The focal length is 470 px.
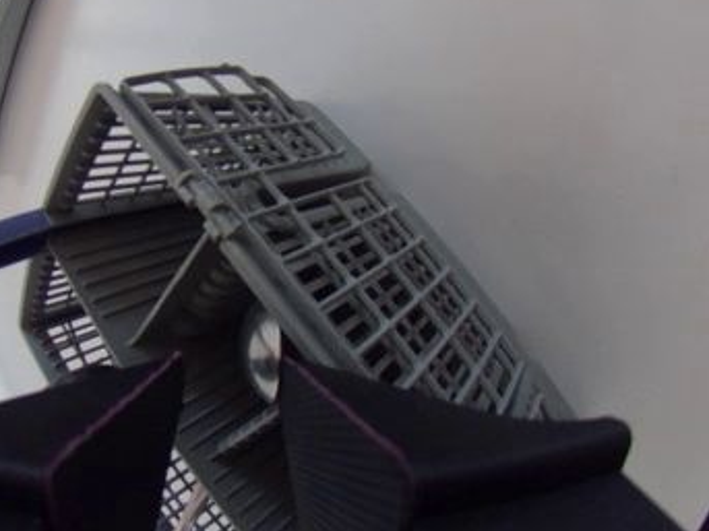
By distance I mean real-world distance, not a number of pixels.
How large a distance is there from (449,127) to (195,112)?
10.9 centimetres

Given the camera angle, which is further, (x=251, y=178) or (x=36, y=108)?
(x=36, y=108)

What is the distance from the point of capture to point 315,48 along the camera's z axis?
21.0 centimetres

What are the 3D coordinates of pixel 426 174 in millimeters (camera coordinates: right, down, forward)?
(33, -39, 204)

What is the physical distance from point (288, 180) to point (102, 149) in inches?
2.69

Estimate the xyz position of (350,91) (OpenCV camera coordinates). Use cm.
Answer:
(0.1, -8.0, 20.9)

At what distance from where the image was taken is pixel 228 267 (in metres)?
0.143

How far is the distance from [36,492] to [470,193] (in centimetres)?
18.9

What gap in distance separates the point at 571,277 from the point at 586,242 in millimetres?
16

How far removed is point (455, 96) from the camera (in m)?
0.188

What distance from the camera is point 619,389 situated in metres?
0.184

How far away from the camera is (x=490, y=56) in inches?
6.95

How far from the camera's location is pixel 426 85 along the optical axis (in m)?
0.192

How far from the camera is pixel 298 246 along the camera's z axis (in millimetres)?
125

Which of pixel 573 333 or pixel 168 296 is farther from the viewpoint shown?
pixel 573 333

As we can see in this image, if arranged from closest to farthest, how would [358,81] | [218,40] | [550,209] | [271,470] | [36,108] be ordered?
1. [271,470]
2. [550,209]
3. [358,81]
4. [218,40]
5. [36,108]

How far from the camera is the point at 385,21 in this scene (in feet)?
0.628

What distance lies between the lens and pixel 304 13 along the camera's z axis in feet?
0.676

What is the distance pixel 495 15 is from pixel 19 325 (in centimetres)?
25.9

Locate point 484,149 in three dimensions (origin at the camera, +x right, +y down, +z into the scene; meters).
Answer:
(0.057, -0.047, 0.189)

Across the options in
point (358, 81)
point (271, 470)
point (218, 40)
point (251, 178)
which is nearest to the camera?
point (251, 178)

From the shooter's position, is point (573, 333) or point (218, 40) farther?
point (218, 40)

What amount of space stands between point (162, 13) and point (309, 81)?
0.393 ft
